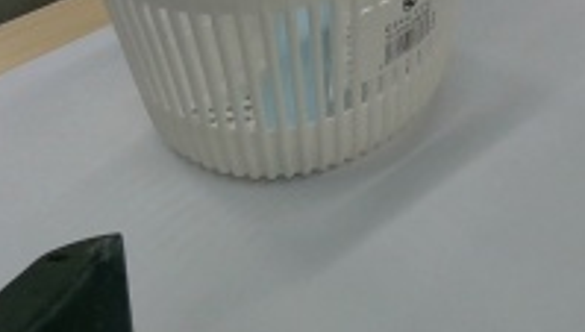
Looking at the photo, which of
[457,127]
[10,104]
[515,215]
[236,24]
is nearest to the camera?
[236,24]

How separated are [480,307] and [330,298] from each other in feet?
0.179

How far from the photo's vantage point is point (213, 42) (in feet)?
0.755

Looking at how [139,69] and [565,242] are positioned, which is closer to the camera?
[565,242]

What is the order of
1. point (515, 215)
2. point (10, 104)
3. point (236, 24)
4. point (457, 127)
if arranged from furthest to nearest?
point (10, 104) > point (457, 127) > point (515, 215) > point (236, 24)

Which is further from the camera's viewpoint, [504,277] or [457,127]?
[457,127]

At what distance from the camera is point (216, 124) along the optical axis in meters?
0.261

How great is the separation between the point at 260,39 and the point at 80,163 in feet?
0.405

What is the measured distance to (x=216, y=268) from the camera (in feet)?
0.815

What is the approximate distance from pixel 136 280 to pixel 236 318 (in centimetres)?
4.5

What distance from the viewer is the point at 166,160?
299mm

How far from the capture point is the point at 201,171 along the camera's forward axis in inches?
11.45

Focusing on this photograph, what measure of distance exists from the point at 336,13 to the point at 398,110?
0.065 m

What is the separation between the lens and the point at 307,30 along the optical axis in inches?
8.81

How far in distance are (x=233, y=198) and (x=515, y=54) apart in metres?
0.175

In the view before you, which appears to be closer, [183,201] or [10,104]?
[183,201]

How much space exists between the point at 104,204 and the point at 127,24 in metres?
0.079

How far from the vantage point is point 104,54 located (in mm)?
375

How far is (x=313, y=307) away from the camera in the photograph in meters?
0.231

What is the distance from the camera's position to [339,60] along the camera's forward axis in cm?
23.5

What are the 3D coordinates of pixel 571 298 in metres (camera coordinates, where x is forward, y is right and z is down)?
(0.223, 0.102, 0.048)

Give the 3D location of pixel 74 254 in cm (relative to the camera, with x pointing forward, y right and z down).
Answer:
(9.1, -3.1, 1.3)

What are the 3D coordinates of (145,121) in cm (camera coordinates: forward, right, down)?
(32.2, -7.2, -2.1)
